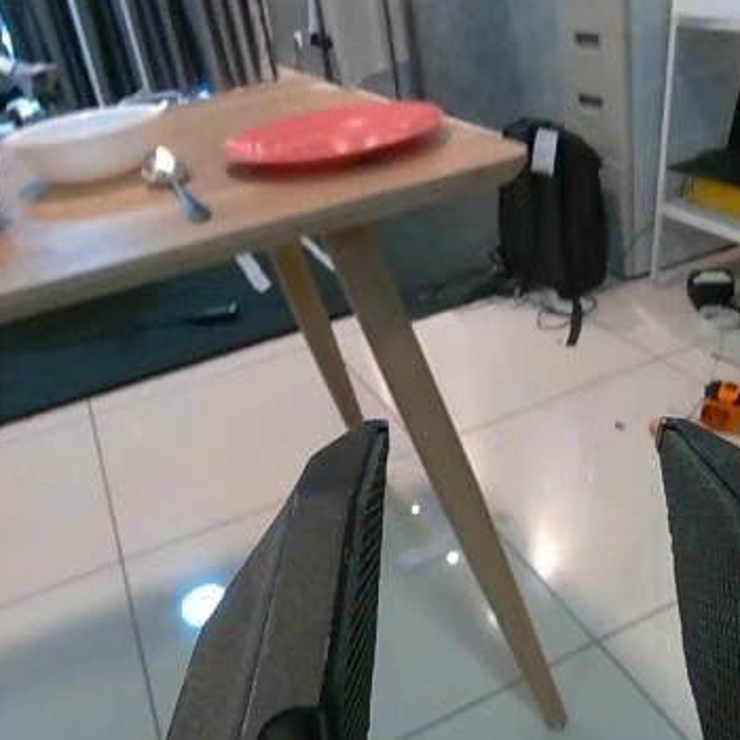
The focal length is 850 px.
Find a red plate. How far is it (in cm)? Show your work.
Pixel: (409, 119)
Edge pixels: (227, 153), (439, 117)
Size in the image = sqrt((439 - 227)^2 + (153 - 117)^2) = 215 px
True size ≈ 19.4 cm
Distance from the camera = focal length * true size / size in the image = 850 * 19.4 / 215 = 76.7 cm
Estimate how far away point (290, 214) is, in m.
0.619
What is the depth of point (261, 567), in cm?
8.1
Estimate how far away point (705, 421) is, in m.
1.427
